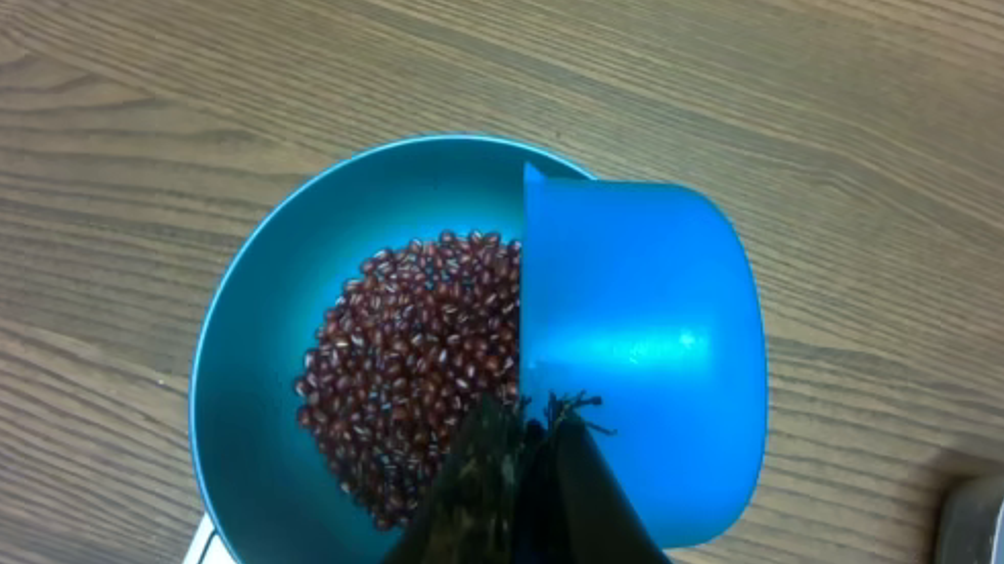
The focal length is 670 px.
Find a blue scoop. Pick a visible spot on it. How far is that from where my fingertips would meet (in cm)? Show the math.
Where the fingertips would meet: at (541, 440), depth ≈ 9.5 cm
Blue scoop: at (641, 313), depth ≈ 11.4 cm
Forward = object depth − fingertip depth = 11.4 − 9.5 = 1.9 cm
Right of the fingertips ≈ 1.7 cm
Down from the fingertips ≈ -1.5 cm
Straight-line distance = √(forward² + right² + down²) = √(1.9² + 1.7² + (-1.5)²) = 3.0 cm
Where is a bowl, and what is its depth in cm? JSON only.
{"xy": [422, 186], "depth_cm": 26.0}
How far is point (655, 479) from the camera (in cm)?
11.1
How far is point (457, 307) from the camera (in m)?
0.269
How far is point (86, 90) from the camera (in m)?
0.327
